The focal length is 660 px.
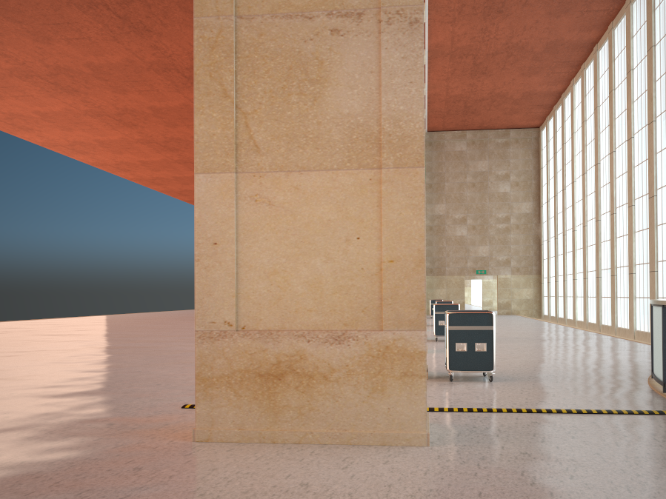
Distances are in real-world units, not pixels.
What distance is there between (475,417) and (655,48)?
27.2 metres

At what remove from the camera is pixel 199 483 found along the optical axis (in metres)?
6.56

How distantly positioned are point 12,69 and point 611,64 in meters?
38.4

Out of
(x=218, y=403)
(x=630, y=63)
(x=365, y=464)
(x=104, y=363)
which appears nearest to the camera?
(x=365, y=464)

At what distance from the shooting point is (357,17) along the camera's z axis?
8627 millimetres

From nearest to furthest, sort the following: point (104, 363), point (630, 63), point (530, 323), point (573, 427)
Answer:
point (573, 427) → point (104, 363) → point (630, 63) → point (530, 323)

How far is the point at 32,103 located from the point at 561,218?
4292 cm

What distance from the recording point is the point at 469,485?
6.38 meters

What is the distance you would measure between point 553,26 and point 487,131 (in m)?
23.4

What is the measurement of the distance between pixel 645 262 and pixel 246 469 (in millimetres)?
29660

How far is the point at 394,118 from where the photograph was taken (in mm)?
8442

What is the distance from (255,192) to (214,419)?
3.02 meters

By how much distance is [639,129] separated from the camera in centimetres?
3281

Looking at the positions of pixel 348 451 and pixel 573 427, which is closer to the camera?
pixel 348 451

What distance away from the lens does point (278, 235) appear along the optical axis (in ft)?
28.1

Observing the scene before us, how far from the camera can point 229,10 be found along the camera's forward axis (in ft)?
29.0

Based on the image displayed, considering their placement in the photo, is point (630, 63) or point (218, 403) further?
point (630, 63)

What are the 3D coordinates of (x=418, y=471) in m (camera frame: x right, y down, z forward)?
(0.92, 2.39, 6.89)

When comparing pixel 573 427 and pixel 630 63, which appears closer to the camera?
pixel 573 427

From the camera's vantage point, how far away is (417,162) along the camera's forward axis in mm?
8360

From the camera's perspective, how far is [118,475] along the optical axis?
6.91 meters

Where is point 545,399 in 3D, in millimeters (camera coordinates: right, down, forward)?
(3842, 2708, 11607)

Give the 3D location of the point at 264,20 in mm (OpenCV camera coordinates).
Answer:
(-898, -2993, 8806)
